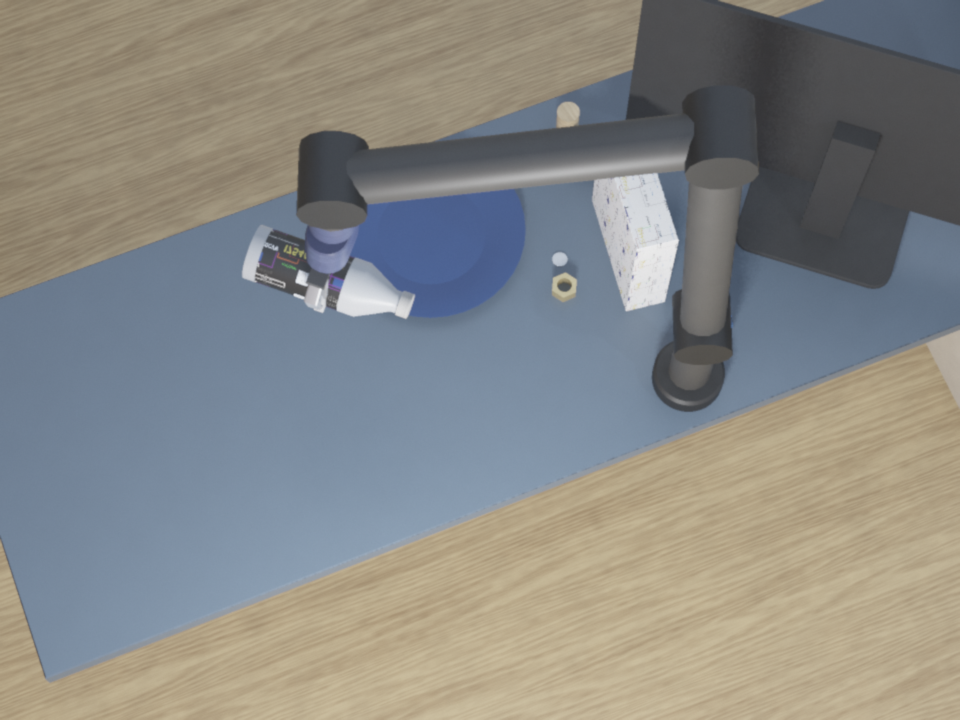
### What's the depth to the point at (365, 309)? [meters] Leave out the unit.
2.22

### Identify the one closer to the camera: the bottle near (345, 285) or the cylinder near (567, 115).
bottle

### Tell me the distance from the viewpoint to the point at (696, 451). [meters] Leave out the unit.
3.40

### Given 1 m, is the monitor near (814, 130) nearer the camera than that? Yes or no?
no

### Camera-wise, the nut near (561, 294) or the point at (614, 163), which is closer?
point at (614, 163)

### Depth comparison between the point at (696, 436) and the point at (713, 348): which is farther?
point at (696, 436)

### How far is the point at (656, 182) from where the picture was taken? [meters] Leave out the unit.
2.44

